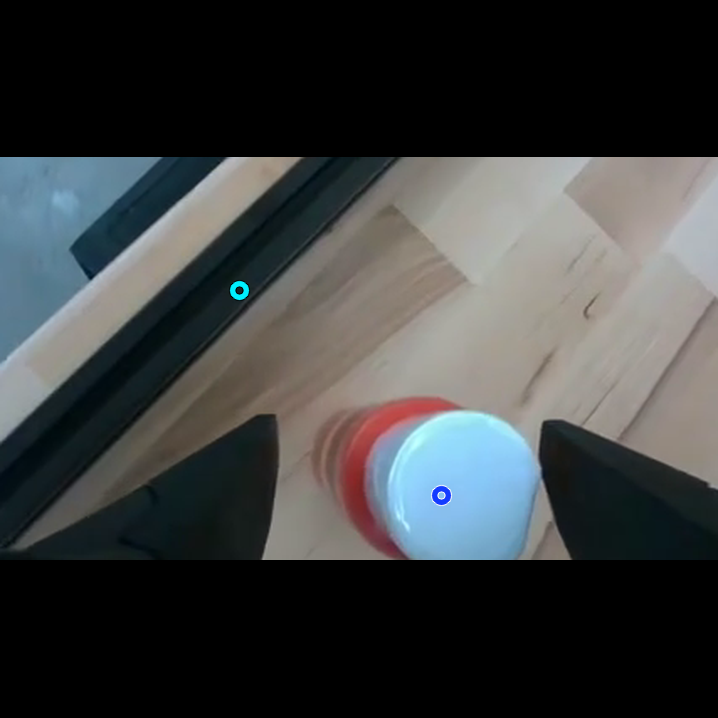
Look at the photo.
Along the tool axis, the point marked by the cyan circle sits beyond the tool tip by 0.07 meters.
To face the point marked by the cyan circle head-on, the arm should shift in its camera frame up.
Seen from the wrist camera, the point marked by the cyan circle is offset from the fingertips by 0.05 meters to the left.
